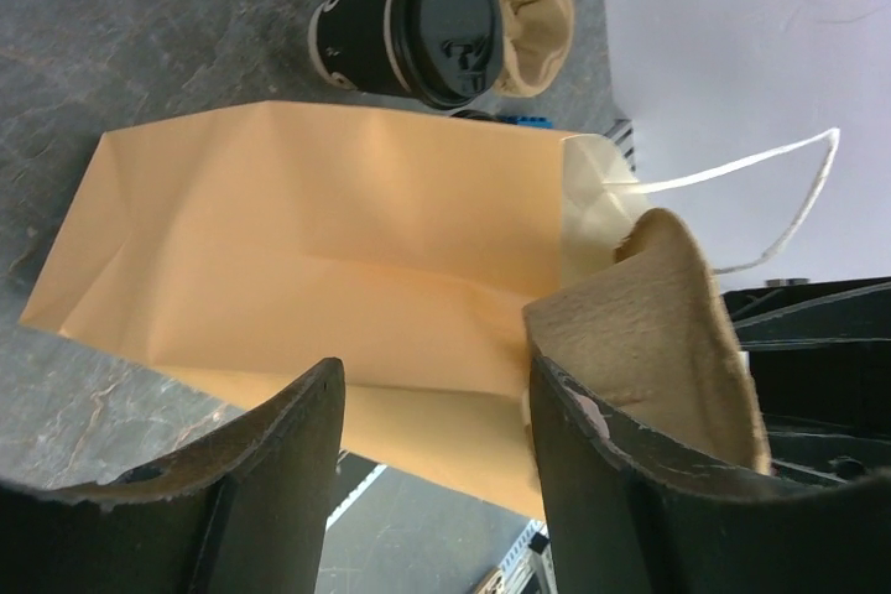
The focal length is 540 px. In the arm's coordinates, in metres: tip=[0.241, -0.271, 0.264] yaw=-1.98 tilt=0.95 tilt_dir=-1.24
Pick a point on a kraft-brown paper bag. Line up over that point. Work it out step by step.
Kraft-brown paper bag: pixel (292, 234)
Where the gripper would land: (129, 244)
Gap right in the image ≈ 0.006 m
Gap up in the image ≈ 0.027 m
Image right, in the arm's axes = (cos(yaw), sin(yaw)) = (cos(-1.98), sin(-1.98)) = (-0.398, -0.917)
Image up, in the arm's axes = (-sin(yaw), cos(yaw)) = (0.917, -0.398)
Move = gap right · image right + gap up · image up = 0.006 · (-0.398, -0.917) + 0.027 · (0.917, -0.398) = (0.022, -0.016) m
Target = tip + move = (0.241, -0.271) + (0.022, -0.016) = (0.263, -0.287) m
Length of the move = √(0.022² + (-0.016)²) = 0.027 m
Lined up already (within 0.02 m)? 0.027 ≥ 0.02, so no
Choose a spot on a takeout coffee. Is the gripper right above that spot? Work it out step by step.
Takeout coffee: pixel (405, 48)
Where the gripper would land: (129, 244)
Gap right in the image ≈ 0.125 m
Gap up in the image ≈ 0.108 m
Image right, in the arm's axes = (cos(yaw), sin(yaw)) = (cos(-1.98), sin(-1.98)) = (-0.398, -0.917)
Image up, in the arm's axes = (-sin(yaw), cos(yaw)) = (0.917, -0.398)
Move = gap right · image right + gap up · image up = 0.125 · (-0.398, -0.917) + 0.108 · (0.917, -0.398) = (0.049, -0.158) m
Target = tip + move = (0.241, -0.271) + (0.049, -0.158) = (0.290, -0.429) m
Length of the move = √(0.049² + (-0.158)²) = 0.165 m
Lined up (within 0.02 m)? 0.165 ≥ 0.02, so no
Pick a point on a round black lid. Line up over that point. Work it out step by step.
Round black lid: pixel (449, 40)
Where the gripper would land: (129, 244)
Gap right in the image ≈ 0.156 m
Gap up in the image ≈ 0.115 m
Image right, in the arm's axes = (cos(yaw), sin(yaw)) = (cos(-1.98), sin(-1.98)) = (-0.398, -0.917)
Image up, in the arm's axes = (-sin(yaw), cos(yaw)) = (0.917, -0.398)
Move = gap right · image right + gap up · image up = 0.156 · (-0.398, -0.917) + 0.115 · (0.917, -0.398) = (0.043, -0.189) m
Target = tip + move = (0.241, -0.271) + (0.043, -0.189) = (0.284, -0.460) m
Length of the move = √(0.043² + (-0.189)²) = 0.194 m
Lined up already (within 0.02 m)? 0.194 ≥ 0.02, so no
